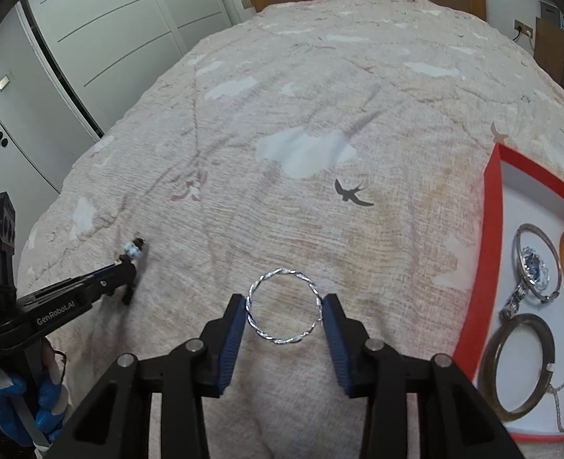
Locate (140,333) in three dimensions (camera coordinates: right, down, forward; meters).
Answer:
(-0.125, 0.090, 0.168)

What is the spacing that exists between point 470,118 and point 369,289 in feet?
0.814

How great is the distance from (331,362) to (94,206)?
369mm

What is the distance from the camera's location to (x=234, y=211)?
19.7 centimetres

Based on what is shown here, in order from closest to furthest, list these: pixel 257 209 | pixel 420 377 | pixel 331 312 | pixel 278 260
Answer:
pixel 420 377, pixel 331 312, pixel 278 260, pixel 257 209

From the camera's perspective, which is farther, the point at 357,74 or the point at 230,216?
the point at 357,74

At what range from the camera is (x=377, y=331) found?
120 mm

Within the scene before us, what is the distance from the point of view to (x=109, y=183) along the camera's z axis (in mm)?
291

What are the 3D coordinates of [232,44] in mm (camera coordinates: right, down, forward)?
(-176, -649, 635)

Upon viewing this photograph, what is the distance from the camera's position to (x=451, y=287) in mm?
118

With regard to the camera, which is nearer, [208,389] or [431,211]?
[208,389]

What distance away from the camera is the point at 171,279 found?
18.4 cm

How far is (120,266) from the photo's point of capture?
0.174 metres

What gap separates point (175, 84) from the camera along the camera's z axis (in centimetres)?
52.4

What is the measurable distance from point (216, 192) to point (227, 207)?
27 mm

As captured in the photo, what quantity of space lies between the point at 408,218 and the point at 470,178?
81 millimetres

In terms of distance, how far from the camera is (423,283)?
4.95 inches
